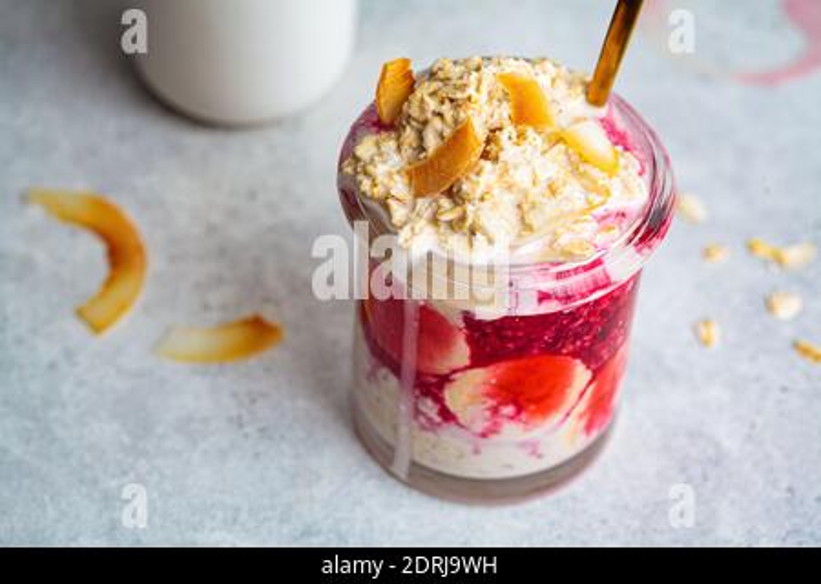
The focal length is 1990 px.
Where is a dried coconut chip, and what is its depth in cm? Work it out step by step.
Position in the image: (115, 245)
Edge pixels: (75, 192), (126, 311)
Apparent size = sqrt((126 - 75)^2 + (311 - 192)^2) = 129 px
Real size ≈ 3.9 cm
Distance = focal length * real size / apparent size = 1990 * 3.9 / 129 = 60.2 cm
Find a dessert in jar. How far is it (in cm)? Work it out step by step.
Position in the image: (526, 250)
Edge pixels: (478, 499), (515, 61)
Apparent size = sqrt((515 - 478)^2 + (499 - 61)^2) = 440 px
Real size ≈ 10.9 cm
Distance = focal length * real size / apparent size = 1990 * 10.9 / 440 = 49.3 cm
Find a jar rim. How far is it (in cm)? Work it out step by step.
Position in the image: (595, 265)
Edge pixels: (351, 221), (672, 214)
Apparent size = sqrt((672 - 351)^2 + (221 - 214)^2) = 321 px
Real size ≈ 7.9 cm
Distance = focal length * real size / apparent size = 1990 * 7.9 / 321 = 49.0 cm
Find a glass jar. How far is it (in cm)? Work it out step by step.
Position in the image: (504, 353)
Edge pixels: (391, 469), (672, 174)
Apparent size = sqrt((672 - 391)^2 + (469 - 174)^2) = 407 px
Real size ≈ 10.5 cm
Distance = focal length * real size / apparent size = 1990 * 10.5 / 407 = 51.3 cm
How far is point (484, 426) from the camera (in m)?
0.518
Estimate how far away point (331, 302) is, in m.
0.598
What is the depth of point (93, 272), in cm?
60.1
